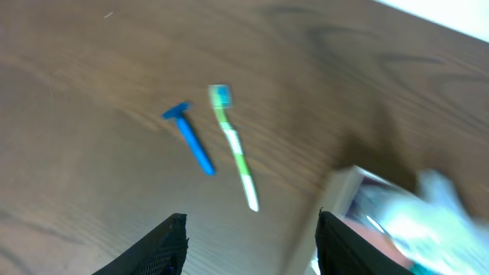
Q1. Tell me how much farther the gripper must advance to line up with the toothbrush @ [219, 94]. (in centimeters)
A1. 30.1

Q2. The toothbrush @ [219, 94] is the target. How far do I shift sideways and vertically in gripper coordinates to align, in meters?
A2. left: 0.041, then down: 0.035

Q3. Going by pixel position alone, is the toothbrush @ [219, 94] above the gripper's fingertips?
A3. yes

